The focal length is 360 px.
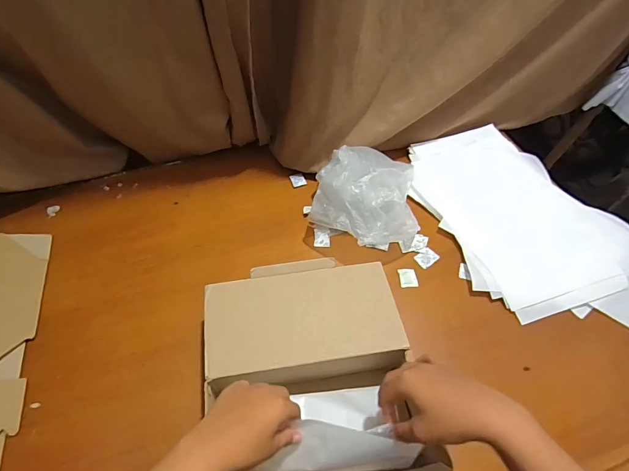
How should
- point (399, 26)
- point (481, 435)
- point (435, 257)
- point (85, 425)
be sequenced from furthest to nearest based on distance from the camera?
1. point (435, 257)
2. point (399, 26)
3. point (85, 425)
4. point (481, 435)

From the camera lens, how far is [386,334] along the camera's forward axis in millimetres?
498

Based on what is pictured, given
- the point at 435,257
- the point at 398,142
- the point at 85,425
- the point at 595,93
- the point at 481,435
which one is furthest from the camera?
the point at 595,93

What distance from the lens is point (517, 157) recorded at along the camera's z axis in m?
0.806

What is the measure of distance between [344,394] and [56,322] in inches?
18.77

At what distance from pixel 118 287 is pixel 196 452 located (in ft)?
1.311

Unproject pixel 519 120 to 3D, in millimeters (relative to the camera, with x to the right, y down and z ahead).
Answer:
(473, -269, 888)

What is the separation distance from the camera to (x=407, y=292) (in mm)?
647

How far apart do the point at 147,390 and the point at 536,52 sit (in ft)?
3.019

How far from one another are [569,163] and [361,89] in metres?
1.435

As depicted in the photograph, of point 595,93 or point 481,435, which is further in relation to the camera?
point 595,93

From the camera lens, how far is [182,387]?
1.794 ft

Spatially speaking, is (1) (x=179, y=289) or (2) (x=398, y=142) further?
(2) (x=398, y=142)

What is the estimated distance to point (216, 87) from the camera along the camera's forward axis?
62.8cm

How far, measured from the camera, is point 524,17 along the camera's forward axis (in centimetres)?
65.6

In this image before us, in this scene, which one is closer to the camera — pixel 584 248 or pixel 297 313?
pixel 297 313

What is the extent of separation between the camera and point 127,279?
2.059 ft

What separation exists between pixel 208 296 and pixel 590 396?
577 millimetres

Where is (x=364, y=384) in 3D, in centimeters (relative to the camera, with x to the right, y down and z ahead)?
(6.3, 19.6, 48.5)

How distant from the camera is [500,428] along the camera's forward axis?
0.313m

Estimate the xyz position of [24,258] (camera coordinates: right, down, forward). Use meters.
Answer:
(-0.515, 0.041, 0.609)

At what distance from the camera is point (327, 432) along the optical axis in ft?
1.339

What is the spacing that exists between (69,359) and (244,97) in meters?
0.524
